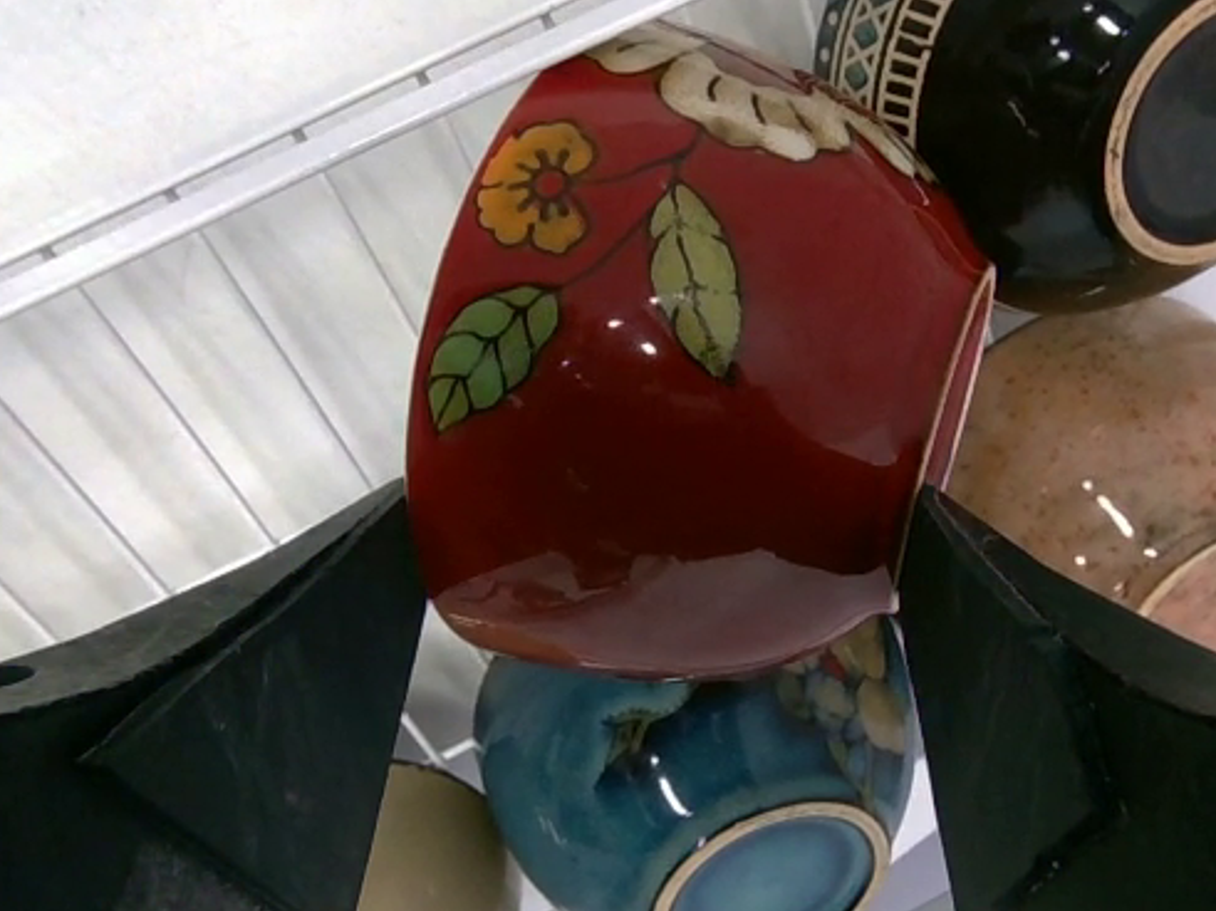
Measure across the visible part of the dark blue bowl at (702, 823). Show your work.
Real span ≈ 10.4 cm
Edges: (501, 830), (910, 788)
Span in pixels = sqrt((910 - 501)^2 + (830 - 788)^2) = 411 px
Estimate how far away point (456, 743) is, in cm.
29.4
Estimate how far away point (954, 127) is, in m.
0.18
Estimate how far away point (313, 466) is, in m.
0.27
